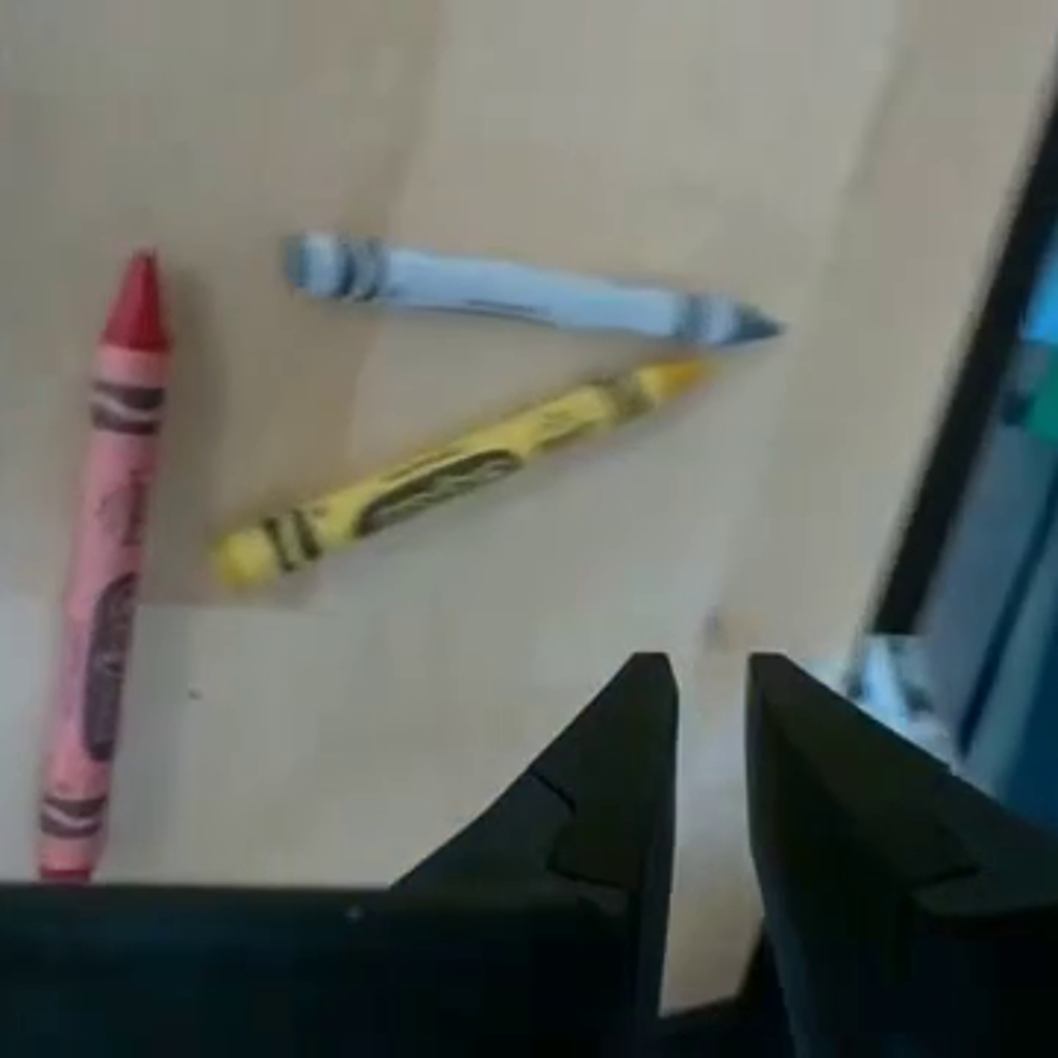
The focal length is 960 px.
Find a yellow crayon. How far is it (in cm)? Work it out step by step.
Location: (456, 468)
Endpoints: (220, 569), (707, 364)
Size in the image = √((707 − 220)² + (569 − 364)²) = 528 px
True size ≈ 9.5 cm
Distance = focal length × true size / size in the image = 960 × 9.5 / 528 = 17.3 cm
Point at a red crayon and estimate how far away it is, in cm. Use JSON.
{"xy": [136, 351], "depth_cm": 13.0}
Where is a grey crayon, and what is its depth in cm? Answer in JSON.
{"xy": [345, 268], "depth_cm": 14.2}
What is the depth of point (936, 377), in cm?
23.1
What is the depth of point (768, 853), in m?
0.089
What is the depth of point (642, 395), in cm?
17.8
